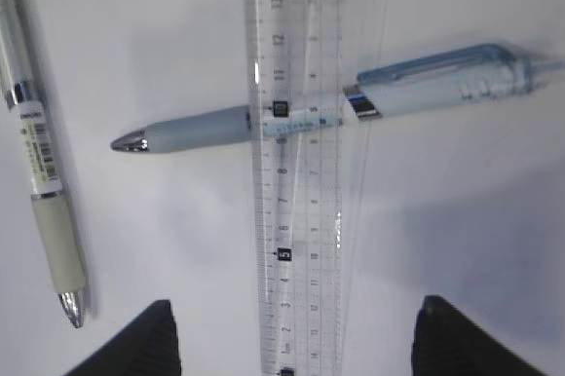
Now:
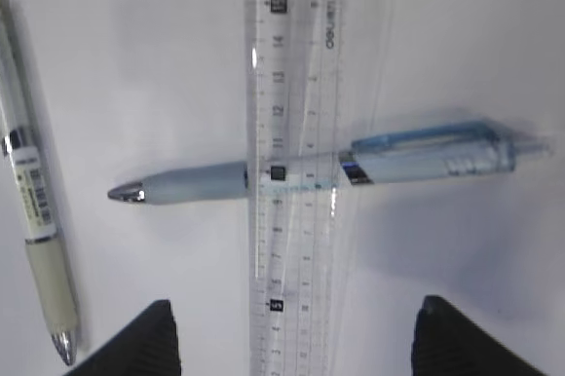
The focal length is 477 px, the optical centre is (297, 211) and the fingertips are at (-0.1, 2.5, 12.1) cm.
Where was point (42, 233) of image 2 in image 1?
[47, 188]
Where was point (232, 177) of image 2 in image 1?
[234, 120]
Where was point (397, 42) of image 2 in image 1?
out of view
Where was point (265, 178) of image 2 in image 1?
[268, 116]
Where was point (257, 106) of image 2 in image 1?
[257, 36]
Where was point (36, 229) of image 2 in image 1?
[41, 184]
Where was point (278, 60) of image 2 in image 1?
out of view
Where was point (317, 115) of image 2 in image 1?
[319, 42]
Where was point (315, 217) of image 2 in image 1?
[321, 156]
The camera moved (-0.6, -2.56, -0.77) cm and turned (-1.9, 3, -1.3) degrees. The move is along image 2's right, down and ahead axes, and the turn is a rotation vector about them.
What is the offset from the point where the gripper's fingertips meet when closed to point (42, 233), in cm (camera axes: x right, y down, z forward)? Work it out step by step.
Match in image 1: (47, 188)
Lens distortion: small
With the camera's turn undone = (47, 188) rotated by (1.9, -3, 1.3) degrees = (14, 165)
Disparity in y = 165 - 233 = -68 px
Pixels from centre = 165 - 211 = -46 px
Depth = (focal length * move down - pixels from centre * move ahead) / disparity = (477 * (-2.56) - (-46) * (-0.77)) / (-68) = (-1221.12 - 35.42) / (-68) = -1256.54 / (-68) = 18.5 cm
Right of the camera = (x - centre x) * depth / focal length = (42 - 297) * 18.5 / 477 = -9.9 cm
Down from the camera = (y - centre y) * depth / focal length = (233 - 211) * 18.5 / 477 = 0.9 cm
Offset = (right, down, depth) - fingertips = (-9.9, 0.9, 18.5) - (-0.1, 2.5, 12.1) = (-9.8, -1.6, 6.4) cm
Would the fingertips close on that exact spot? no
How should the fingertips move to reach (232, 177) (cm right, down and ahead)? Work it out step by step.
Match in image 1: (234, 120)
Lens distortion: small
With the camera's turn undone = (234, 120) rotated by (1.9, -3, 1.3) degrees = (210, 101)
Disparity in y = 101 - 177 = -76 px
Pixels from centre = 101 - 211 = -110 px
Depth = (focal length * move down - pixels from centre * move ahead) / disparity = (477 * (-2.56) - (-110) * (-0.77)) / (-76) = (-1221.12 - 84.7) / (-76) = -1305.82 / (-76) = 17.2 cm
Right of the camera = (x - centre x) * depth / focal length = (232 - 297) * 17.2 / 477 = -2.3 cm
Down from the camera = (y - centre y) * depth / focal length = (177 - 211) * 17.2 / 477 = -1.2 cm
Offset = (right, down, depth) - fingertips = (-2.3, -1.2, 17.2) - (-0.1, 2.5, 12.1) = (-2.2, -3.7, 5.1) cm
Would the fingertips close on that exact spot? no
